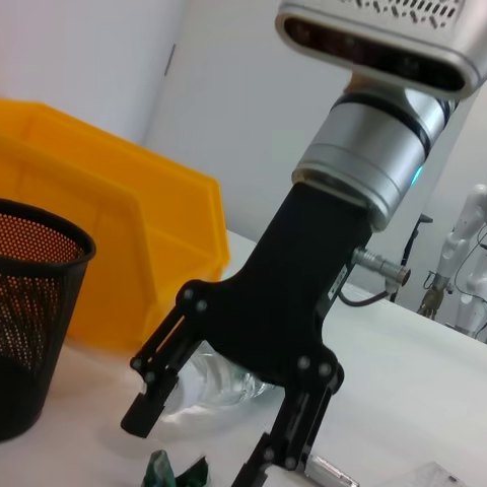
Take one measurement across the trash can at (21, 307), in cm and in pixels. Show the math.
Real size ≈ 12.4 cm
Opposite edges: (21, 204), (21, 433)
Apparent size = 433 − 204 = 229 px
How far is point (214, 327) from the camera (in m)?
0.285
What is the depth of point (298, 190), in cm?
29.8
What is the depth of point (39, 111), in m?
0.537
